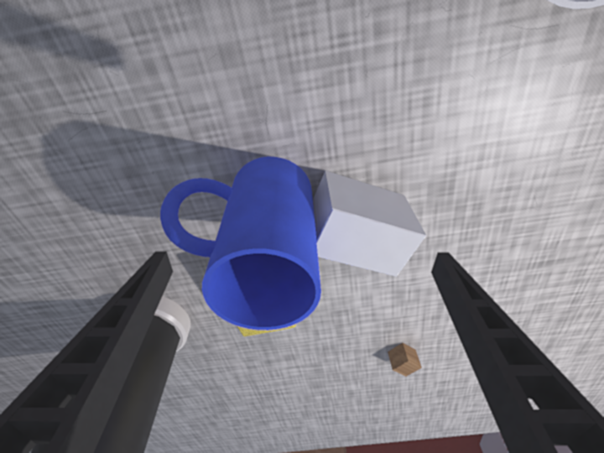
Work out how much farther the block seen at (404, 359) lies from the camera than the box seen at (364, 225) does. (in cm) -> 16cm
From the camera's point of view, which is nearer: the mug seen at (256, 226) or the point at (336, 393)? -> The mug seen at (256, 226)
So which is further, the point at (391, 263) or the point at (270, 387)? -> The point at (270, 387)
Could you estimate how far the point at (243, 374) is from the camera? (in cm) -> 43cm
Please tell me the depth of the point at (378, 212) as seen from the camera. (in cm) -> 23cm
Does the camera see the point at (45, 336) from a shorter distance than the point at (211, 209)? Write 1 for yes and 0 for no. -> 0
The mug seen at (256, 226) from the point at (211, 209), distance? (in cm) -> 11cm
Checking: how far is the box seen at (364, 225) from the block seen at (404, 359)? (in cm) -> 24cm
